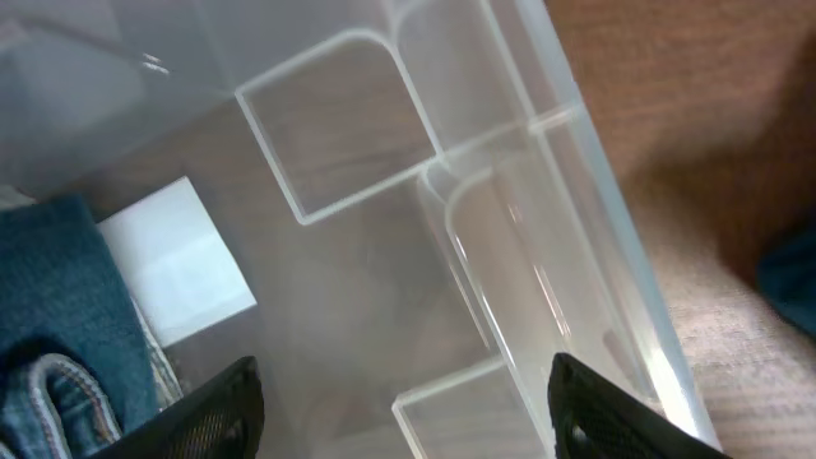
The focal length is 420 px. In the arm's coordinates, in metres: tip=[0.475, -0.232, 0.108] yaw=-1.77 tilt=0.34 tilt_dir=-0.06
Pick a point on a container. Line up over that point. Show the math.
Container: pixel (370, 125)
Where the gripper would land: (419, 270)
Gap right in the image ≈ -0.025 m
Gap up in the image ≈ 0.072 m
Image right, in the arm's axes = (cos(yaw), sin(yaw)) = (cos(-1.77), sin(-1.77)) = (-0.198, -0.980)
Image up, in the arm's axes = (-sin(yaw), cos(yaw)) = (0.980, -0.198)
Move = gap right × image right + gap up × image up = -0.025 × (-0.198, -0.980) + 0.072 × (0.980, -0.198) = (0.076, 0.010) m
Target = tip + move = (0.475, -0.232) + (0.076, 0.010) = (0.551, -0.222) m
Distance to move = √(0.076² + 0.010²) = 0.077 m
Lined up to begin with (within 0.02 m)? 0.077 ≥ 0.02, so no
